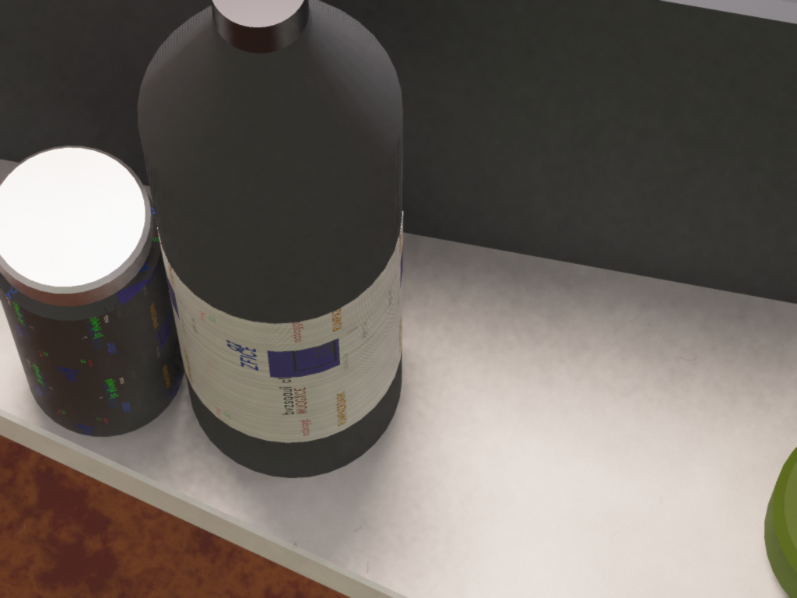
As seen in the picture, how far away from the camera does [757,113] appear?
3.158 feet

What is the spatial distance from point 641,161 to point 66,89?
23.2 cm

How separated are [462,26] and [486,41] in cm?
1.2

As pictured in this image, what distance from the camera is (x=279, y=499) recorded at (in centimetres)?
106.4

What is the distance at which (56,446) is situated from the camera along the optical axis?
108.3 cm

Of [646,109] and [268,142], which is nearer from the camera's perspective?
[268,142]

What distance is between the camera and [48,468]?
188.7 cm

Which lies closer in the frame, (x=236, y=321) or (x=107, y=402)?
(x=236, y=321)

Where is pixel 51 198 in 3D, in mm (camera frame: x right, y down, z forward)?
(-126, -36, 961)

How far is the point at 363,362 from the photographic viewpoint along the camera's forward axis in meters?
0.99

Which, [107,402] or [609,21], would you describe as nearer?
[609,21]

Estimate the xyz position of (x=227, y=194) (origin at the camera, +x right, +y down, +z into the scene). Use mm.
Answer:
(-55, -34, 850)

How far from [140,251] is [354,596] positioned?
0.20 metres

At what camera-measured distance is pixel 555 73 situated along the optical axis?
3.169 ft

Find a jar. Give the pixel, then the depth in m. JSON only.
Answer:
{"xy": [87, 291], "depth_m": 0.949}

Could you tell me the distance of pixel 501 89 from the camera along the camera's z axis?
98.5cm

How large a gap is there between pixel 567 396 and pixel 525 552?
7.0cm

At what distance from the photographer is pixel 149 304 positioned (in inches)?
38.79
